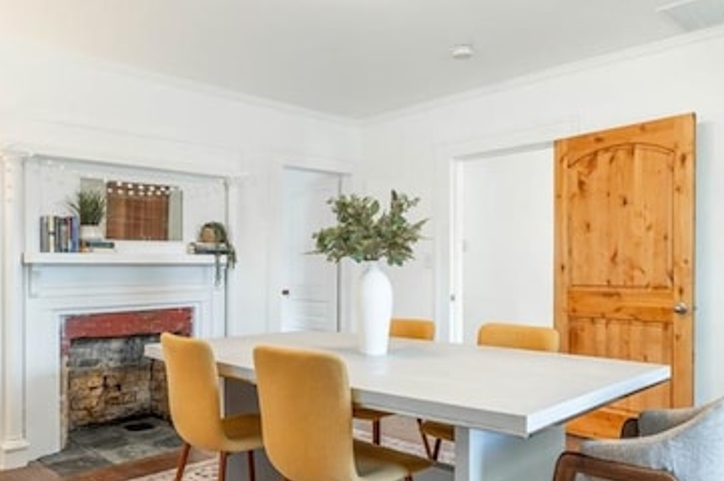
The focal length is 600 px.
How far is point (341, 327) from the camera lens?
18.3ft

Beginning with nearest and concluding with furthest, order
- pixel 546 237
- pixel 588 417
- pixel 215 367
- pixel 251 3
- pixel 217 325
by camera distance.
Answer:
pixel 215 367
pixel 251 3
pixel 588 417
pixel 217 325
pixel 546 237

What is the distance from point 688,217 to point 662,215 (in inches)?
5.9

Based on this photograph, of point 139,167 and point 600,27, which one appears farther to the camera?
point 139,167

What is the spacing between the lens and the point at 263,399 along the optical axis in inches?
74.9

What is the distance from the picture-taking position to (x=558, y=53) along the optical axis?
385cm

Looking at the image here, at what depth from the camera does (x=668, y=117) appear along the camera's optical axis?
3.57 m

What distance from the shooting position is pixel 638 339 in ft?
11.6

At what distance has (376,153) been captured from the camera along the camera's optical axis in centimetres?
550

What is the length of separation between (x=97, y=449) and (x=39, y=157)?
6.02 ft

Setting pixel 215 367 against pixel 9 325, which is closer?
pixel 215 367

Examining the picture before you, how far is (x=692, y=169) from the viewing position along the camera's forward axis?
3363 millimetres

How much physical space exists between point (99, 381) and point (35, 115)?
5.96ft

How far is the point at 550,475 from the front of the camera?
6.93ft

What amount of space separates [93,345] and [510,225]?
382 cm

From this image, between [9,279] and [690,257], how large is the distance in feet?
12.7

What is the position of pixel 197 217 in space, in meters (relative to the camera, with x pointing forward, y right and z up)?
(4.46, -1.20, 0.16)

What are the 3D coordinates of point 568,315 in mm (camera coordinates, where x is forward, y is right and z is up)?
(3878, 1343, -494)

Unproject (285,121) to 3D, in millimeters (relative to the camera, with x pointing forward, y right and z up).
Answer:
(5062, -624, 972)

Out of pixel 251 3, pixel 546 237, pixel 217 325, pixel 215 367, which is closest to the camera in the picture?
pixel 215 367

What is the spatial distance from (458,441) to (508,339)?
1232 mm

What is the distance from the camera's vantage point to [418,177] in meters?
5.13

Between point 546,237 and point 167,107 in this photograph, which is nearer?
point 167,107
